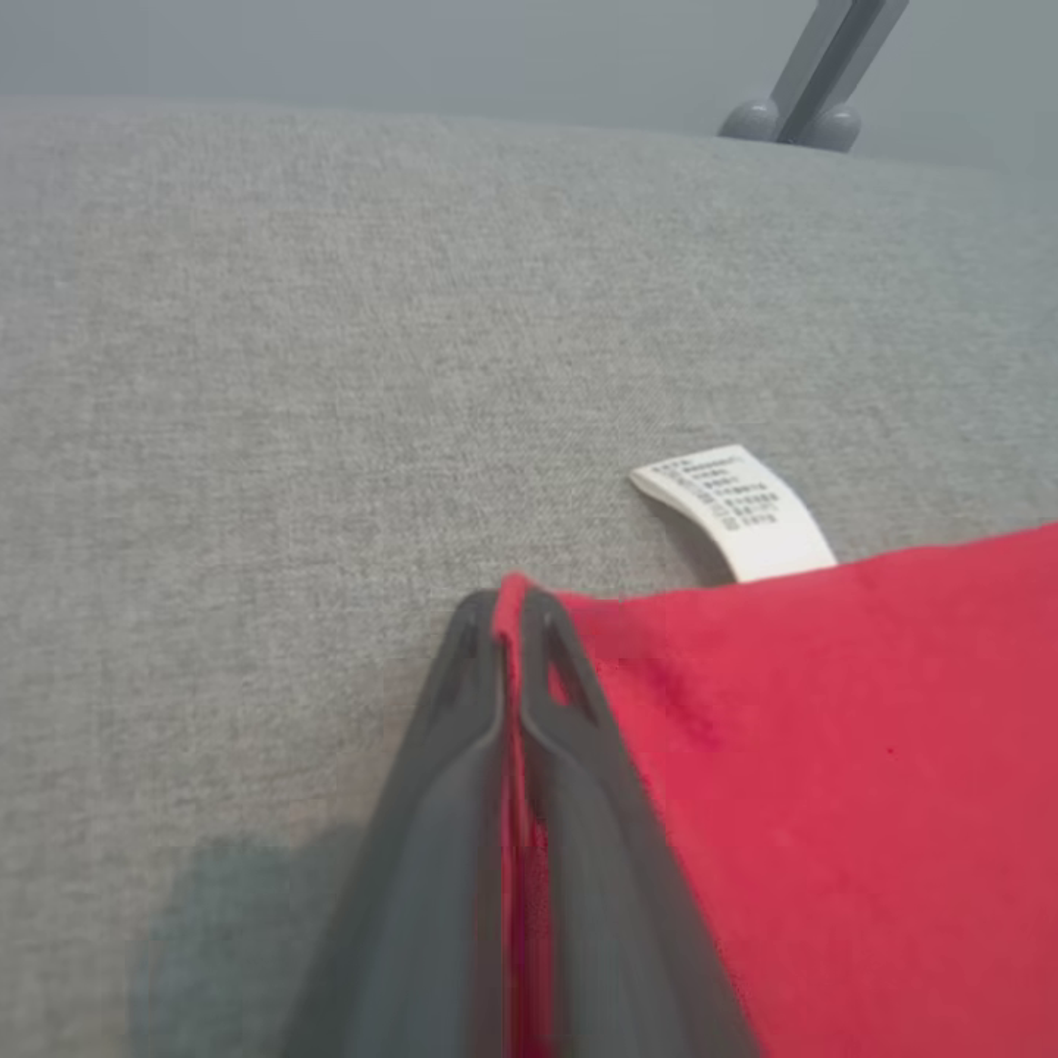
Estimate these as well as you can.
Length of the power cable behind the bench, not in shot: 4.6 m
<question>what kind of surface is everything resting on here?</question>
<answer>It's resting on a grey woven fabric surface.</answer>
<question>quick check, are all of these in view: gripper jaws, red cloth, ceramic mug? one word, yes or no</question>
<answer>No</answer>
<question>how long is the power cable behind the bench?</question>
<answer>The power cable behind the bench is 4.6 m long.</answer>
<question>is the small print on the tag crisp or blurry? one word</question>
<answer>Blurry</answer>
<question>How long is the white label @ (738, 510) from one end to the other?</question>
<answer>3.1 cm</answer>
